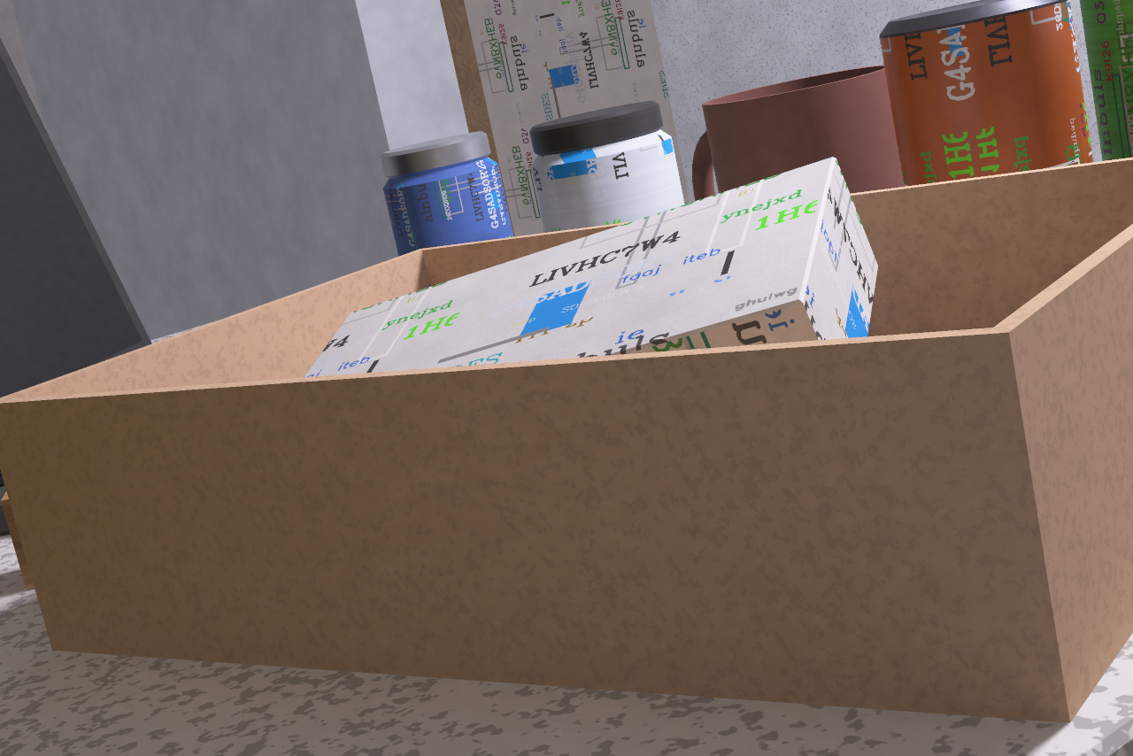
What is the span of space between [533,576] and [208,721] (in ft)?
0.30

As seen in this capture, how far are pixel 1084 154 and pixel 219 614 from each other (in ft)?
1.10

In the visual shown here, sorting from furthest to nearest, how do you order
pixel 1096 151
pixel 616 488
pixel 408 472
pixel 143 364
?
1. pixel 1096 151
2. pixel 143 364
3. pixel 408 472
4. pixel 616 488

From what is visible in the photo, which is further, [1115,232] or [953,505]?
[1115,232]

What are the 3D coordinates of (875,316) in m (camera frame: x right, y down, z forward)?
(0.098, -0.019, 0.521)

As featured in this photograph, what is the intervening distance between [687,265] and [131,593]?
176 millimetres

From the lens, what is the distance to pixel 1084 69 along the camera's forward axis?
109.9 cm

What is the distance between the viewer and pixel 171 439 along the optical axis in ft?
1.39

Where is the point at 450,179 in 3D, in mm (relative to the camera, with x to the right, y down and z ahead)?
(-65, -112, 934)

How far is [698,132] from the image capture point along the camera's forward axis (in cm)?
140.1

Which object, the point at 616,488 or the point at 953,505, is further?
the point at 616,488

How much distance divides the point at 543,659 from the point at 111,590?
0.481ft

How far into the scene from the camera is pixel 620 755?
0.33 meters

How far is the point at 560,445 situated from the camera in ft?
1.16

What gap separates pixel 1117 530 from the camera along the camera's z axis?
13.12 inches

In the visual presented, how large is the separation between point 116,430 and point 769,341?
0.17 meters

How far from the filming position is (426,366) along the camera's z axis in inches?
17.52

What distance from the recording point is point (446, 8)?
371.0 centimetres

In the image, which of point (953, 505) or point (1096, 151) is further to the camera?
point (1096, 151)

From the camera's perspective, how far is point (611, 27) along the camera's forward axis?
422.1cm

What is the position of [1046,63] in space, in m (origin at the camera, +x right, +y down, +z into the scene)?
(0.162, -0.106, 0.558)

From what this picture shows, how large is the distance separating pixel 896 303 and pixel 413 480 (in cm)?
19.9

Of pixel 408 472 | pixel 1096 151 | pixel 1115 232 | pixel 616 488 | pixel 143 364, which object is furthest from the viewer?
pixel 1096 151
